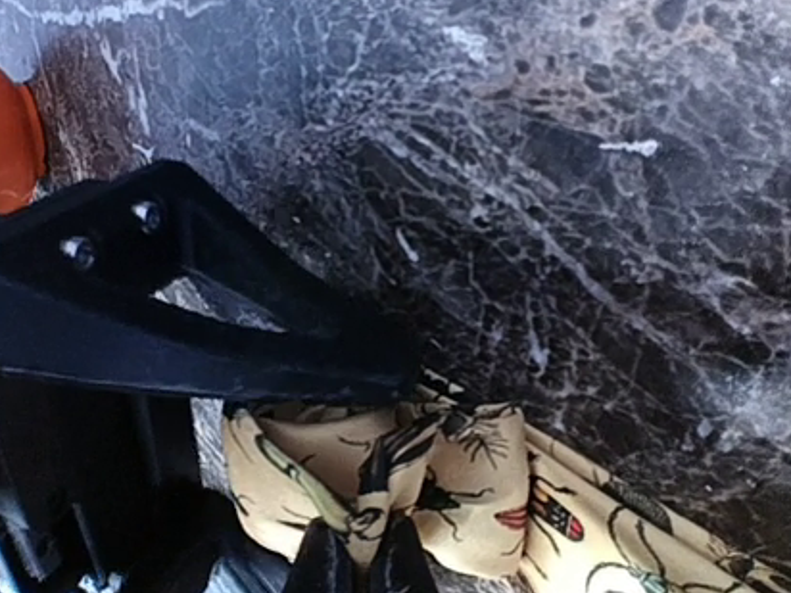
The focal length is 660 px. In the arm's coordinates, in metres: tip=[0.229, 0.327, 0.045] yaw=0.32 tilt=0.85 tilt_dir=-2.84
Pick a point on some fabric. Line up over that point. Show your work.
Fabric: pixel (636, 588)
Going straight down, the gripper lands at: (441, 485)
Gap right in the image ≈ 0.036 m
Gap up in the image ≈ -0.002 m
Image right, in the arm's axes = (cos(yaw), sin(yaw)) = (cos(0.32), sin(0.32)) = (0.949, 0.315)
Image up, in the arm's axes = (-sin(yaw), cos(yaw)) = (-0.315, 0.949)
Move = gap right × image right + gap up × image up = 0.036 × (0.949, 0.315) + (-0.002) × (-0.315, 0.949) = (0.035, 0.009) m
New position = tip + move = (0.229, 0.327) + (0.035, 0.009) = (0.264, 0.336) m
Length of the move = √(0.035² + 0.009²) = 0.036 m
Lined up to begin with (within 0.02 m)? 0.036 ≥ 0.02, so no
